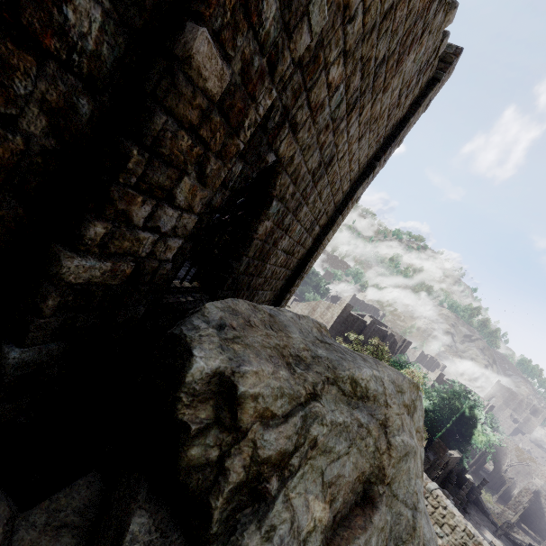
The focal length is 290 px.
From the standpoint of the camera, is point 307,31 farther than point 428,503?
No

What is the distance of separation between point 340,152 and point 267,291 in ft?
15.8

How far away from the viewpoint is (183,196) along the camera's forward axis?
2.99m

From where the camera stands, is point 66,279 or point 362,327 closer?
point 66,279

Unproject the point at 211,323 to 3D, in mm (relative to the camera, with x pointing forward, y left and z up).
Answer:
(3086, 667, -553)

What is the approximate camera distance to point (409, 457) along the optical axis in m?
5.11

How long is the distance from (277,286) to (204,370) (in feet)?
26.3

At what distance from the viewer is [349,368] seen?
427 centimetres

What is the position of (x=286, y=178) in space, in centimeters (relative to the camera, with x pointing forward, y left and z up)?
(586, -28, 190)

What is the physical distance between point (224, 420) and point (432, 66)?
12.1 metres

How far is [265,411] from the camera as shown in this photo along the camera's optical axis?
292cm

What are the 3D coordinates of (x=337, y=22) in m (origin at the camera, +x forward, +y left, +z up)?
(4.00, -0.88, 3.43)

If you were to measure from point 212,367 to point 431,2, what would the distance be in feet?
28.2

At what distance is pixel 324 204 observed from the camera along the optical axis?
931cm

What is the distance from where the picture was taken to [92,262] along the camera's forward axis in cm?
248

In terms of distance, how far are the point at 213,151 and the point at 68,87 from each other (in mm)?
1293

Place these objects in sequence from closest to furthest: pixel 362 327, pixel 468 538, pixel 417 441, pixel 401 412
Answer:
pixel 401 412
pixel 417 441
pixel 468 538
pixel 362 327

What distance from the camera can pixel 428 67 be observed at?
9.21 metres

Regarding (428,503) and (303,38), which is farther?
(428,503)

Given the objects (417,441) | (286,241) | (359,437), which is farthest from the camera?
(286,241)

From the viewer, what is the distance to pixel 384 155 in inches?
423

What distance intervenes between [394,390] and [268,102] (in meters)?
5.00

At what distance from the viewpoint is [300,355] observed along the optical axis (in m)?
3.97
